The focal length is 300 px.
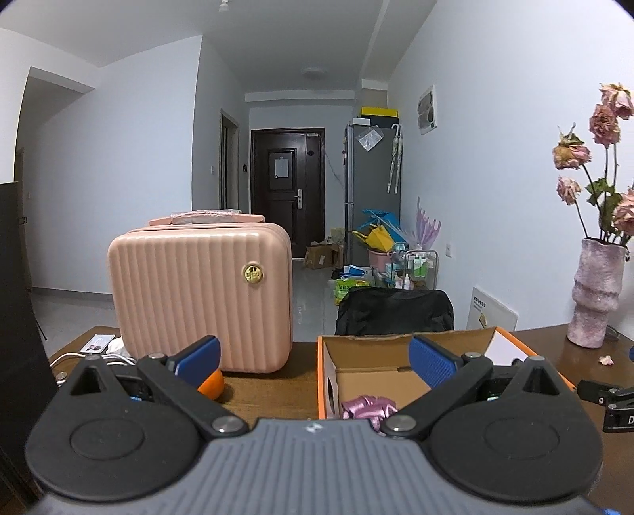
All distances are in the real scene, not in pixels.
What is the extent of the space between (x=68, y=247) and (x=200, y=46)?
2574 millimetres

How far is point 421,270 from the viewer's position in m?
1.865

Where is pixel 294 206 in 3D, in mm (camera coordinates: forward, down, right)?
(4627, -922, -331)

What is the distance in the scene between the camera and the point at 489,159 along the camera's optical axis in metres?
1.218

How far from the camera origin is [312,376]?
0.457 m

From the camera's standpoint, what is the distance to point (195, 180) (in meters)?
2.507

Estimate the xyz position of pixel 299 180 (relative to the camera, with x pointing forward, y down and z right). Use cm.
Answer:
(453.5, -132.1, -24.8)

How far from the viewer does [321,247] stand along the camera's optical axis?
4238mm

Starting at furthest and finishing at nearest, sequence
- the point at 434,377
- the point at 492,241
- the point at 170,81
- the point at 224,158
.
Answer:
the point at 224,158, the point at 170,81, the point at 492,241, the point at 434,377

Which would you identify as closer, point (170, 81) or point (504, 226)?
point (504, 226)

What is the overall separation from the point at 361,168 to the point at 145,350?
8.991ft

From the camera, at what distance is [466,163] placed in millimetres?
1466

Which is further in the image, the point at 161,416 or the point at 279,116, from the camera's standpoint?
the point at 279,116

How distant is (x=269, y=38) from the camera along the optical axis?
2.323 meters

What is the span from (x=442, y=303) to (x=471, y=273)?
475mm

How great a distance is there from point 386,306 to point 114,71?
342.6 cm

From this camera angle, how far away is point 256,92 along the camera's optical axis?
3.915m

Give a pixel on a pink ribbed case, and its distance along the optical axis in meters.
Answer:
[202,293], 0.404 meters
